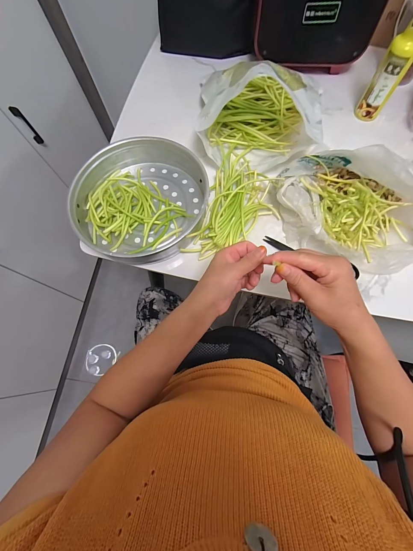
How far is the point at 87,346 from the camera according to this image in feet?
3.82

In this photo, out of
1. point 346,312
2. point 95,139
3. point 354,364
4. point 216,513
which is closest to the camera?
point 216,513

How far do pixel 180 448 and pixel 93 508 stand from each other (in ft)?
0.24

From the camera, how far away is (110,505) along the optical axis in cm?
17.4

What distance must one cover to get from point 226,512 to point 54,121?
1.12 meters

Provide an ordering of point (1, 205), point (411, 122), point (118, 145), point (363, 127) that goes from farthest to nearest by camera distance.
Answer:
point (1, 205) → point (363, 127) → point (411, 122) → point (118, 145)

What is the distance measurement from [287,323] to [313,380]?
13.5 centimetres

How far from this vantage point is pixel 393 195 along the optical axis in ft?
1.56

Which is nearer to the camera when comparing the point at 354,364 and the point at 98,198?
the point at 354,364

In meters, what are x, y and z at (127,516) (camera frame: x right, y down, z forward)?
(-0.054, 0.165, 0.167)

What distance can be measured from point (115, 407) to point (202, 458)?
146 mm

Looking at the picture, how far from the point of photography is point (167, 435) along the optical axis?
0.23 m

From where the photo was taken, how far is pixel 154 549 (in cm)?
15.1

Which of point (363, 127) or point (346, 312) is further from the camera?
point (363, 127)

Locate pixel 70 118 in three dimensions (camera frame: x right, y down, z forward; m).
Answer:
(-0.512, -0.591, 0.917)

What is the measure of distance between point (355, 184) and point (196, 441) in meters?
0.48

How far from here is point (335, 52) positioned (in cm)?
56.1

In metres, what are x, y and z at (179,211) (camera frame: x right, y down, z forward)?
(-0.055, -0.131, 0.498)

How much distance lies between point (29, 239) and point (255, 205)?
29.70 inches

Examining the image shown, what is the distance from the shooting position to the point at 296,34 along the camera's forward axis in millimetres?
547

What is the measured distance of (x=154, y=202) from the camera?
513 mm

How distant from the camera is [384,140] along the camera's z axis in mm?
591

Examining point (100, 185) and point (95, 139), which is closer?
point (100, 185)
